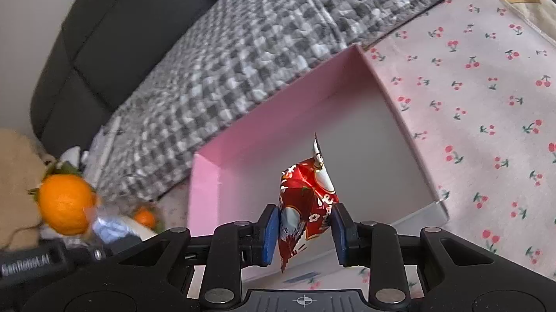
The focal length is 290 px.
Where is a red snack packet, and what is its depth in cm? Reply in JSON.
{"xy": [305, 198], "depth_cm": 12.4}
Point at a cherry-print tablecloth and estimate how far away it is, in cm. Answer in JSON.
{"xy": [520, 124], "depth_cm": 18.6}
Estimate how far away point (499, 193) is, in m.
0.173
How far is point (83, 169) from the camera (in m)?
0.872
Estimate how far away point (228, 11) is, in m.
0.575
